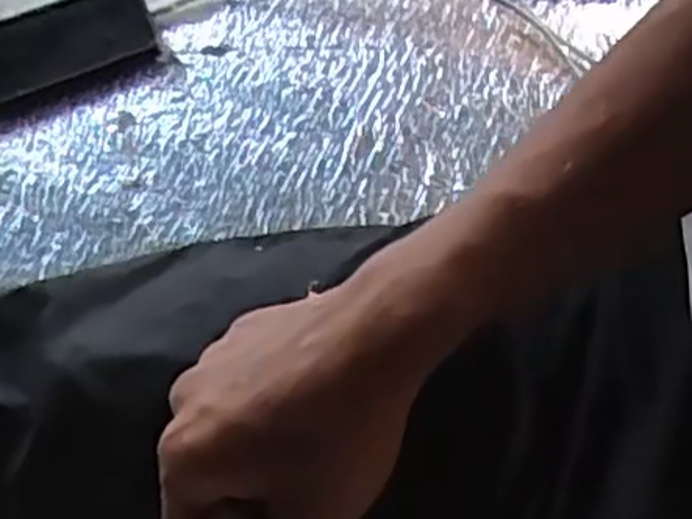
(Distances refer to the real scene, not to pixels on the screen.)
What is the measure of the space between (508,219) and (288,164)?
0.316 meters

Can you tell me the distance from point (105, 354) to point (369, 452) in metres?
0.184

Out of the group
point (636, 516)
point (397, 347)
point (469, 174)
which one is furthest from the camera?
point (469, 174)

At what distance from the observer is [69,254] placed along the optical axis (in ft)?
1.997

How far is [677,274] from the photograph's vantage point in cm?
36.7

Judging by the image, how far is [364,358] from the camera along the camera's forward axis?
0.325 m

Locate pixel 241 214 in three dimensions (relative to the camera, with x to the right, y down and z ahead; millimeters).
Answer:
(-65, -28, 615)

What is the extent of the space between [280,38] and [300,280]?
268 mm

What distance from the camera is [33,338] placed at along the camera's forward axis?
489 mm

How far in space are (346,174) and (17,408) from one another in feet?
0.801

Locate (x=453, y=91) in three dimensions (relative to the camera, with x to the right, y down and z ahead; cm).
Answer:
(7.1, -11.1, 64.4)

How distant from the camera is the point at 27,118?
66.7 cm

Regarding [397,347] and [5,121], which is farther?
[5,121]

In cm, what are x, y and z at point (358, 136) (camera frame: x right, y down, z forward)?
(0.8, -7.9, 63.2)

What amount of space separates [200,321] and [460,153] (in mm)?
232

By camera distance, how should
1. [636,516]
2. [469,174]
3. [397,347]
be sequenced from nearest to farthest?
[397,347], [636,516], [469,174]

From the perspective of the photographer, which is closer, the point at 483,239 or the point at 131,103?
the point at 483,239

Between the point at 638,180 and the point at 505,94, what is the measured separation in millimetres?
308

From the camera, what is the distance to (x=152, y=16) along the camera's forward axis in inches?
27.34

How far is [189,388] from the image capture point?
0.355 m

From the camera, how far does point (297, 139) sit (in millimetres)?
635

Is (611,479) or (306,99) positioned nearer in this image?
(611,479)

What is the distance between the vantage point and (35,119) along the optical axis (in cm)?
66.4
